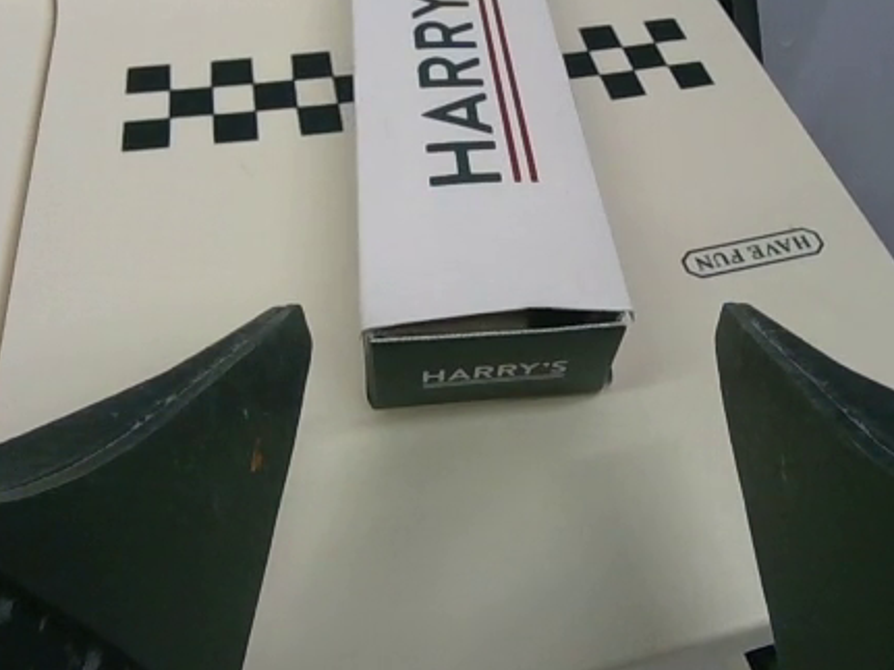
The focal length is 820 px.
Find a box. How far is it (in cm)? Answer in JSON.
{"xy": [488, 266], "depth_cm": 16.9}
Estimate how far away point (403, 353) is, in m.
0.165
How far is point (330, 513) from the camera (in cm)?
16.8
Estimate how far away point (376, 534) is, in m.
0.166
